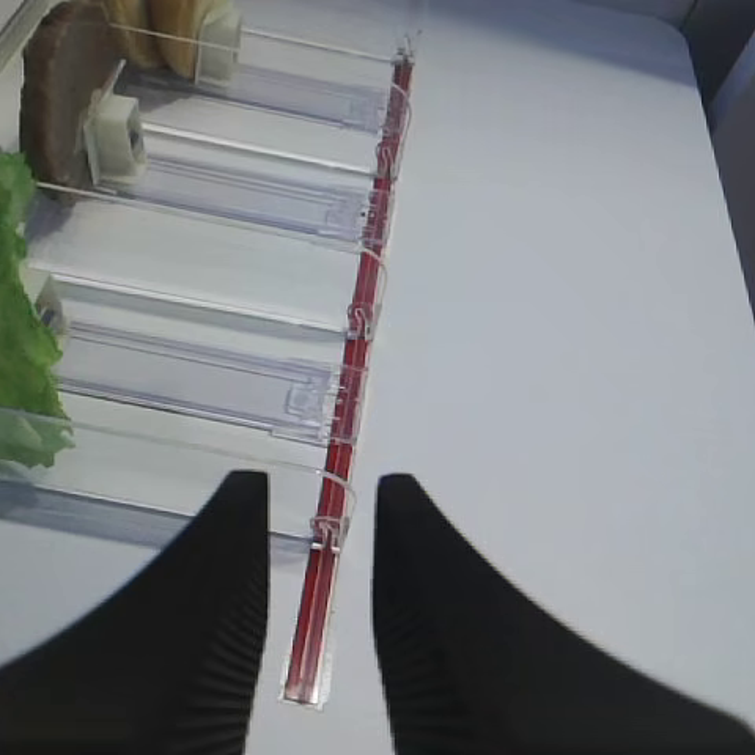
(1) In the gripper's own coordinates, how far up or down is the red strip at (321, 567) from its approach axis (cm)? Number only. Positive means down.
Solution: 11.4
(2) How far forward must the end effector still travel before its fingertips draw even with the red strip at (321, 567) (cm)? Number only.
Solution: 13.7
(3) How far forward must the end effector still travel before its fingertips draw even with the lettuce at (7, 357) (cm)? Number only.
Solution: 13.8
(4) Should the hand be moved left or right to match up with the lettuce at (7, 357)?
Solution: left
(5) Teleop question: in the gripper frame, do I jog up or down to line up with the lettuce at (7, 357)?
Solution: down
